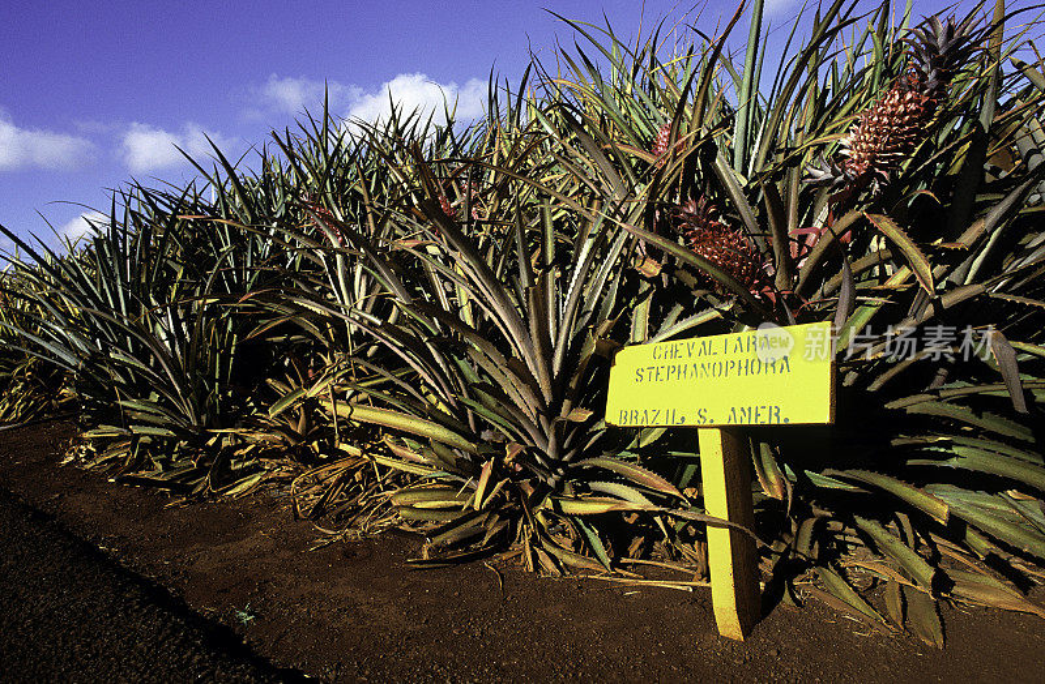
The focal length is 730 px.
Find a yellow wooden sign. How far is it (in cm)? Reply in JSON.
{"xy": [721, 411], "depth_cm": 128.8}
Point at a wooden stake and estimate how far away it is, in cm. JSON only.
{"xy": [726, 539], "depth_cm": 133.7}
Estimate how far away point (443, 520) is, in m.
1.763
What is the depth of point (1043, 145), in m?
1.577
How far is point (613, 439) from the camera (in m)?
1.713
